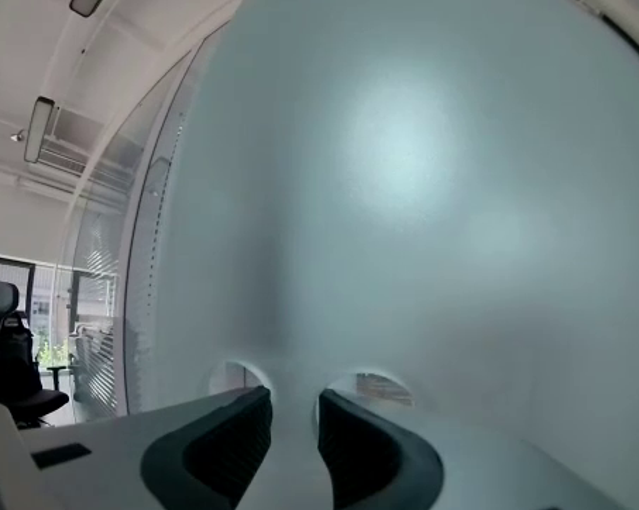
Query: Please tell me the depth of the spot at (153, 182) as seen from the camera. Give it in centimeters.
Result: 49.0 centimeters
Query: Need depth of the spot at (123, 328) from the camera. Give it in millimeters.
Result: 389 millimeters
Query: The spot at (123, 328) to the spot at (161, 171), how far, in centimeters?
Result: 43.6 centimeters
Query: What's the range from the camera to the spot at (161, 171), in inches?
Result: 19.2 inches
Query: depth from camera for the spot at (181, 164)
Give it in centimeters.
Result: 41.3 centimeters
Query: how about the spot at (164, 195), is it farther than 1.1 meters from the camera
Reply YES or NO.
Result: NO
